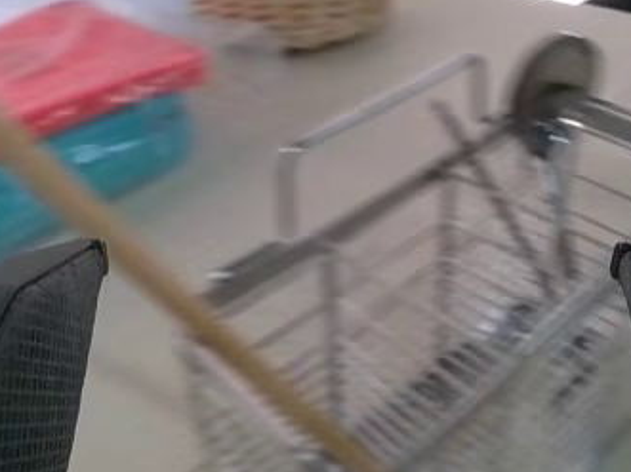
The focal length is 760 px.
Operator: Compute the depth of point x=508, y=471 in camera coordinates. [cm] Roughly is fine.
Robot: 28 centimetres
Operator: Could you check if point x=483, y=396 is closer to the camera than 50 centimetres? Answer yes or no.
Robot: yes
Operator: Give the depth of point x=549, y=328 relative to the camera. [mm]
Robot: 213 millimetres
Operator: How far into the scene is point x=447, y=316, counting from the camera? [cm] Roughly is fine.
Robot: 37 centimetres
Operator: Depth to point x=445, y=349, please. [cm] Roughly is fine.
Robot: 37 centimetres
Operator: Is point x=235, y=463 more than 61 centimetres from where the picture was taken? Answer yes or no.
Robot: no
